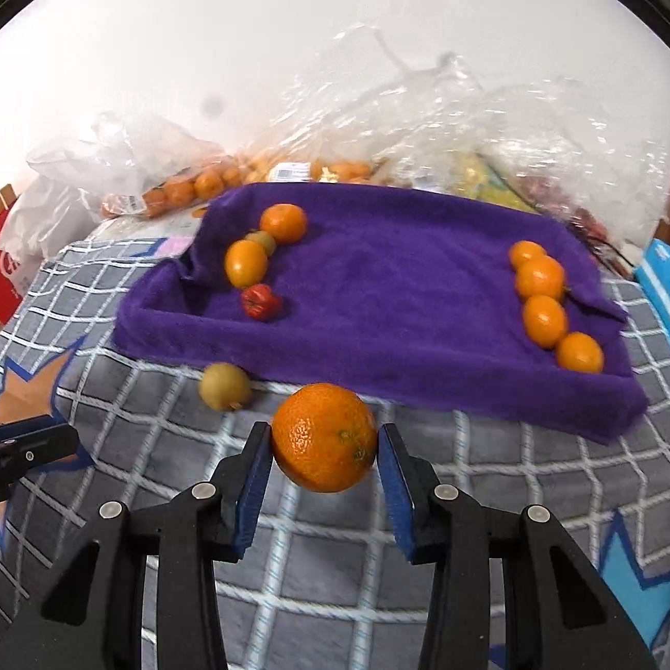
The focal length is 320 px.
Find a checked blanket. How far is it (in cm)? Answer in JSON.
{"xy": [309, 557], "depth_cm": 12.1}
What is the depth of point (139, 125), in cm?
23.5
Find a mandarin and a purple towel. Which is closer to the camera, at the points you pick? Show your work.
Mandarin: pixel (325, 445), depth ≈ 10.0 cm
Purple towel: pixel (386, 289), depth ≈ 22.6 cm
Depths: 10.0 < 22.6
Answer: mandarin
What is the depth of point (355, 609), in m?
0.103
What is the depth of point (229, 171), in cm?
37.2
